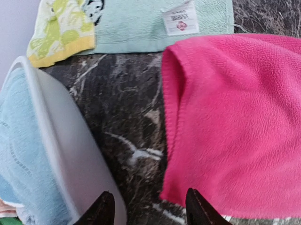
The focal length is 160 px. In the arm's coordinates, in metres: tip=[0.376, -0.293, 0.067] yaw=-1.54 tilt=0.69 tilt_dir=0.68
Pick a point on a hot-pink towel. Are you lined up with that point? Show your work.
Hot-pink towel: pixel (235, 122)
Going straight down, the gripper lands at: (169, 181)
Error right in the image ≈ 0.052 m
Error up in the image ≈ 0.047 m
Image right, in the arm's axes = (cos(yaw), sin(yaw)) = (cos(-1.54), sin(-1.54)) = (0.031, -1.000)
Image up, in the arm's axes = (-sin(yaw), cos(yaw)) = (1.000, 0.031)
Move = error right × image right + error up × image up = 0.052 × (0.031, -1.000) + 0.047 × (1.000, 0.031) = (0.049, -0.051) m
Target = tip + move = (0.376, -0.293) + (0.049, -0.051) = (0.425, -0.344) m
Length of the move = √(0.049² + (-0.051)²) = 0.071 m
Lined up (within 0.02 m)? 0.071 ≥ 0.02, so no
